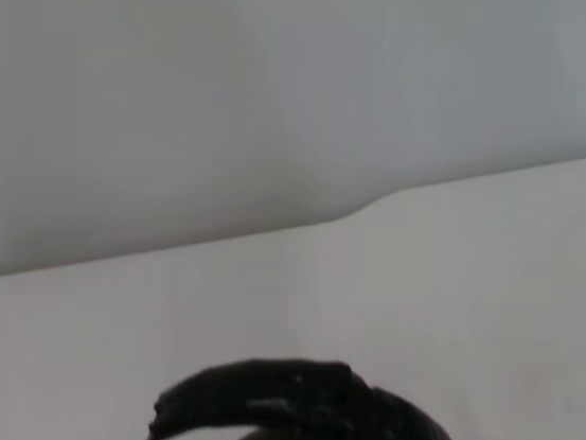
Input: I'd like the distance from the camera to the spot at (149,299). Give it in cm.
Output: 47.1 centimeters
Input: Camera distance of the spot at (116,414) (cm)?
Output: 39.3 centimeters
Input: Need the closer of the spot at (289,315) and the spot at (111,156) to the camera.
Output: The spot at (289,315)
Input: What's the z-distance of the spot at (160,62) from the camera (cm)?
Output: 44.8 centimeters
Input: Distance of the spot at (584,53) from the lens (cm)?
Output: 42.7 centimeters
